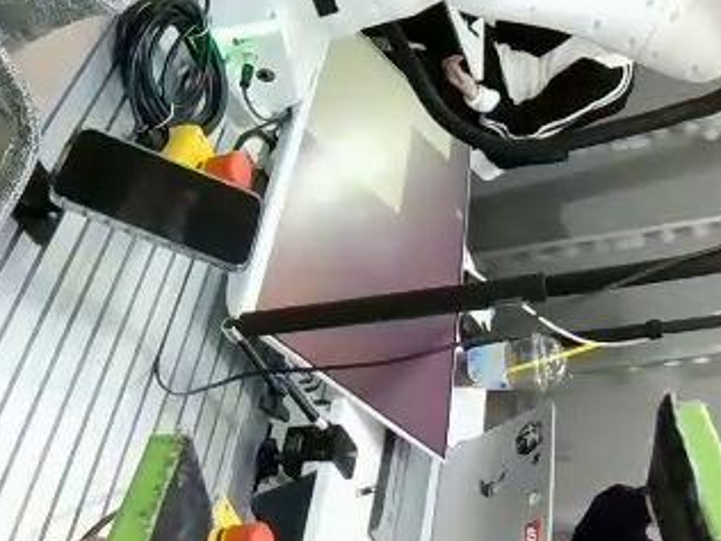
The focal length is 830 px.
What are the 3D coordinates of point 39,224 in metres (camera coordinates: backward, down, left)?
(-0.640, -0.036, 0.261)

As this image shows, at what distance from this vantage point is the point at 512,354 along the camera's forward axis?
138.9 centimetres

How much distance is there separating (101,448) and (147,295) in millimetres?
163

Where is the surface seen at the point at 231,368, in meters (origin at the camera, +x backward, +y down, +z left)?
(-0.893, 0.108, 0.140)

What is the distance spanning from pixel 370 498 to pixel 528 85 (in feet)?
6.111

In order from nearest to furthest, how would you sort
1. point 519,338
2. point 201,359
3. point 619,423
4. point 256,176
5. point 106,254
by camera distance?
point 106,254, point 201,359, point 256,176, point 519,338, point 619,423

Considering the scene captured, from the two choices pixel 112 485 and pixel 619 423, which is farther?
pixel 619 423

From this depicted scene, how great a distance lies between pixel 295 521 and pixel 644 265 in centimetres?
43.5

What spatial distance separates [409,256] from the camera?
3.669ft

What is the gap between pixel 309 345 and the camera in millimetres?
913

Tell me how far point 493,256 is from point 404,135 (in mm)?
2386

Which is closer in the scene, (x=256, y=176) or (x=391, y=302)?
(x=391, y=302)

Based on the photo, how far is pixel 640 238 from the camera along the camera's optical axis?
328.7cm

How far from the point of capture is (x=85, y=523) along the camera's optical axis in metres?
0.648

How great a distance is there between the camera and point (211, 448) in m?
0.835

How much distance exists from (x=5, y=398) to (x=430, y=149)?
82.1 cm

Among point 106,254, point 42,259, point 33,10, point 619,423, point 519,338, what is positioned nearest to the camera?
point 33,10

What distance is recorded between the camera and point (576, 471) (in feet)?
9.383

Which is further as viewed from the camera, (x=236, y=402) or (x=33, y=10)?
(x=236, y=402)

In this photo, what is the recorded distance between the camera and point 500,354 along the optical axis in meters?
1.393

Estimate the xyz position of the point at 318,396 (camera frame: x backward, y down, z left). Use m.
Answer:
(-0.947, 0.145, 0.047)

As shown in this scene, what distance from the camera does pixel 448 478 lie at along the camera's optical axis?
1.147 metres

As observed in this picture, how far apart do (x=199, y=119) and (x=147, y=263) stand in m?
0.177
